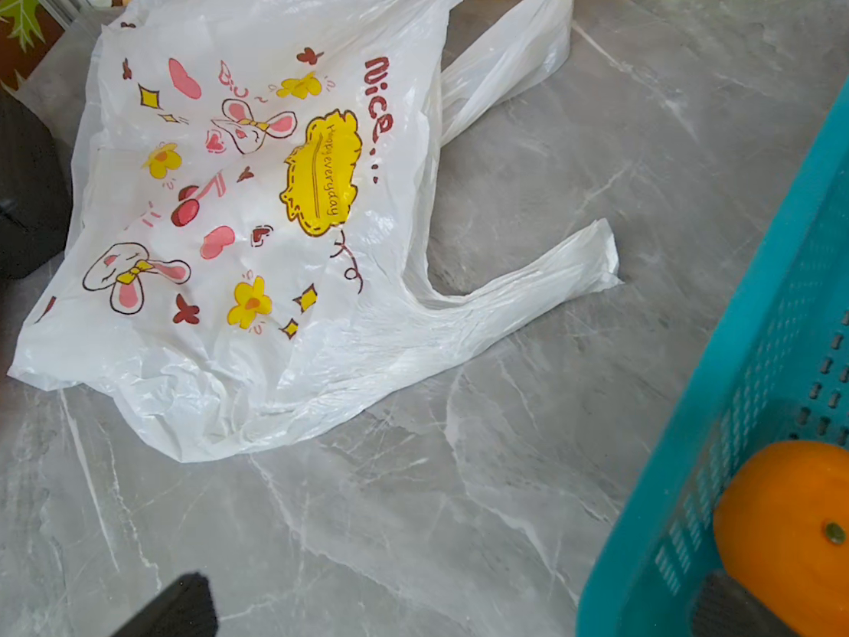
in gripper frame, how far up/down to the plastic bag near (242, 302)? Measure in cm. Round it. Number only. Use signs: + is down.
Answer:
8
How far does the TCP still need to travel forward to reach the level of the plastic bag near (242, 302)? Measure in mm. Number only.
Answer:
277
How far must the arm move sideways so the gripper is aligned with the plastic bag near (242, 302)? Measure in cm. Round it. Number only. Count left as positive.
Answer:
16
